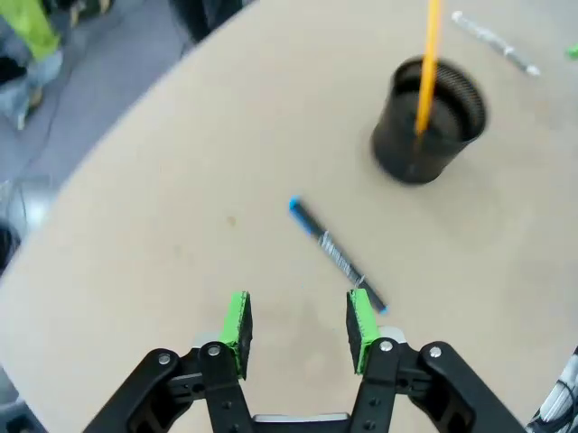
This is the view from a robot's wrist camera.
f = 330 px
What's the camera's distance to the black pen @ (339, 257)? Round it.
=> I'd say 29 centimetres.
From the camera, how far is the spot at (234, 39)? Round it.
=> Its depth is about 36 centimetres.
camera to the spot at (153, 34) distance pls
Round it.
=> Roughly 150 centimetres.
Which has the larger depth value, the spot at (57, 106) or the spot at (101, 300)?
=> The spot at (57, 106) is the farther one.
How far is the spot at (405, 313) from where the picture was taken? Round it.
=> It's roughly 28 centimetres from the lens.
